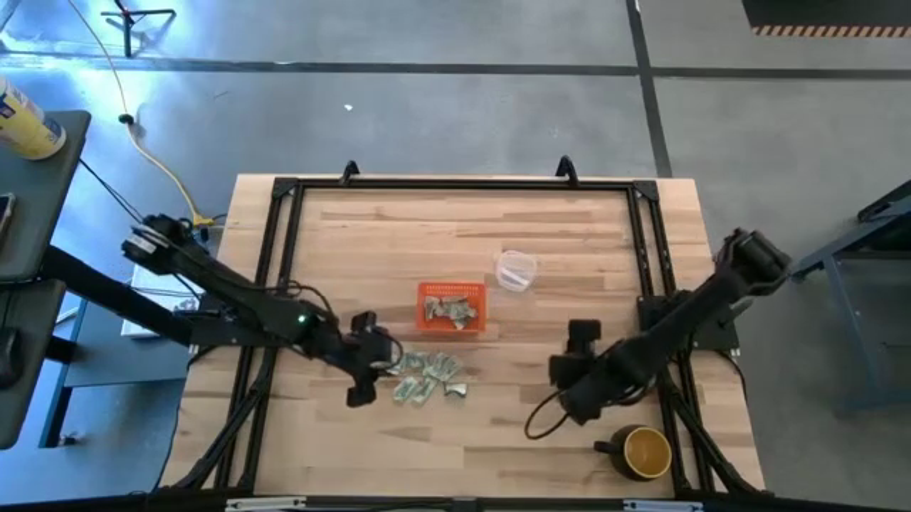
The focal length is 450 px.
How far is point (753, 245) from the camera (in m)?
0.673
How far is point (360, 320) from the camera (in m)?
0.894
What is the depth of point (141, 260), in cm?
68.8
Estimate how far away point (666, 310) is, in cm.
91.0
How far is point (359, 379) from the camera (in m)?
0.839
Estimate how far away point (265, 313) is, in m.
0.715
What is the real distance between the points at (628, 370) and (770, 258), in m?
0.265
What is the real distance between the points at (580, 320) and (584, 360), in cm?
8.1
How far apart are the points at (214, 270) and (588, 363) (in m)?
0.637
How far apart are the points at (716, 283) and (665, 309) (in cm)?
27.6
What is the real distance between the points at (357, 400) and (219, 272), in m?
0.321
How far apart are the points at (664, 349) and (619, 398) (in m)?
0.111
